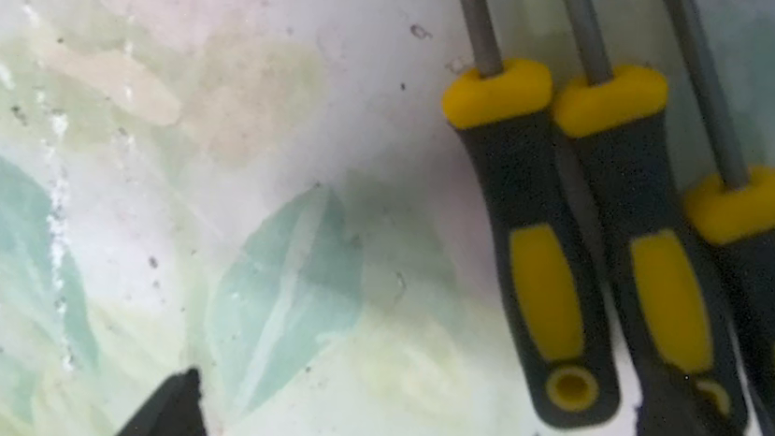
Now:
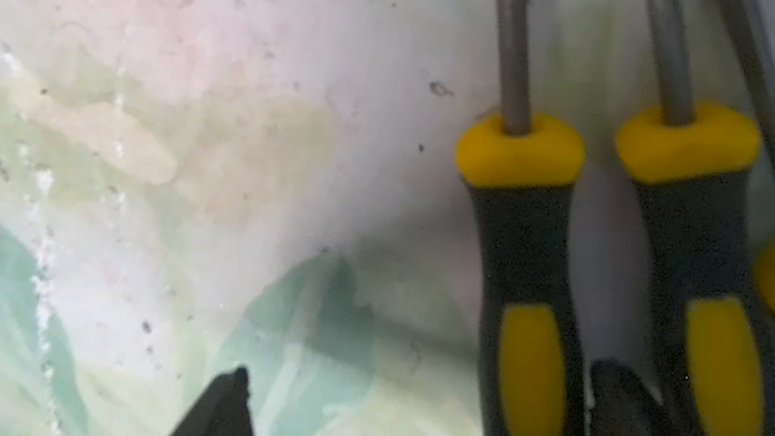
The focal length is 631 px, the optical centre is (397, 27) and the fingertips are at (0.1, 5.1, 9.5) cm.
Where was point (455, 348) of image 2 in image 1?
[437, 275]
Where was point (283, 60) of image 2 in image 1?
[278, 7]
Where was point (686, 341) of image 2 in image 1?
[633, 273]
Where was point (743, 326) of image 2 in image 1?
[681, 257]
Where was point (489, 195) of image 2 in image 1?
[472, 132]
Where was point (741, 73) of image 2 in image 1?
[670, 22]
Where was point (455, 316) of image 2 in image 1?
[437, 244]
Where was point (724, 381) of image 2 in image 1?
[672, 310]
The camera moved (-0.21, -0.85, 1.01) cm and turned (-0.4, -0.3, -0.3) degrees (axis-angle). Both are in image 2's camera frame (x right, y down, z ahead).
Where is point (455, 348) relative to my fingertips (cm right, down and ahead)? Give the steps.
Same point in image 1: (437, 275)
Lens distortion: small
With the camera's turn undone = (437, 275) rotated by (0.4, 0.3, 0.3) degrees = (439, 270)
Parallax in y = 270 - 348 = -78 px
Pixels from centre = 270 - 27 = 243 px
Depth = (focal length · move down - pixels from centre · move ahead) / parallax = (631 · (-0.85) - 243 · 1.01) / (-78) = (-536.35 - 245.43) / (-78) = -781.78 / (-78) = 10.0 cm
Right of the camera ≈ 0.9 cm
Down from the camera ≈ 4.7 cm
From the fingertips = (right, down, depth) - fingertips = (0.9, 4.7, 10.0) - (0.1, 5.1, 9.5) = (0.8, -0.4, 0.5) cm
Between the fingers? maybe
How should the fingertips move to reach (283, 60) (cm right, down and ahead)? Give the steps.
Same point in image 1: (278, 7)
Lens distortion: small
With the camera's turn undone = (278, 7) rotated by (0.4, 0.3, 0.3) degrees = (282, 2)
Parallax in y = 2 - 60 = -58 px
Pixels from centre = 2 - 27 = -25 px
Depth = (focal length · move down - pixels from centre · move ahead) / parallax = (631 · (-0.85) - (-25) · 1.01) / (-58) = (-536.35 - (-25.25)) / (-58) = -511.1 / (-58) = 8.8 cm
Right of the camera = (x - centre x) · depth / focal length = (283 - 397) · 8.8 / 631 = -1.6 cm
Down from the camera = (y - centre y) · depth / focal length = (60 - 27) · 8.8 / 631 = 0.5 cm
From the fingertips = (right, down, depth) - fingertips = (-1.6, 0.5, 8.8) - (0.1, 5.1, 9.5) = (-1.7, -4.6, -0.7) cm
Between the fingers? no
